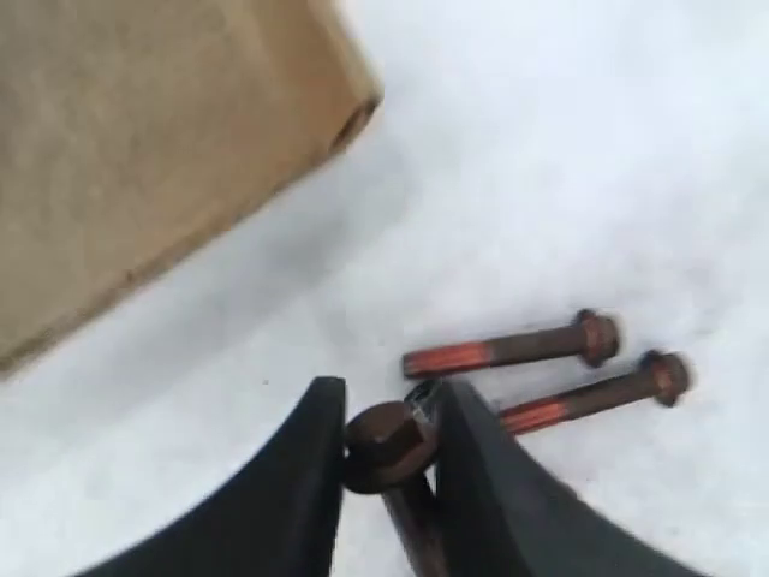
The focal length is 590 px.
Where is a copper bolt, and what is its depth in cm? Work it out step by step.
Pixel: (661, 379)
Endpoints: (518, 405), (687, 373)
Apparent size = √((687 − 518)² + (405 − 373)²) = 172 px
Actual size ≈ 5.8 cm
Depth = focal length × actual size ÷ apparent size = 590 × 5.8 ÷ 172 = 19.9 cm
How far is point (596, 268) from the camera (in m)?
0.209
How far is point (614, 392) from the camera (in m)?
0.196
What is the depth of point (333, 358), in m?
0.190
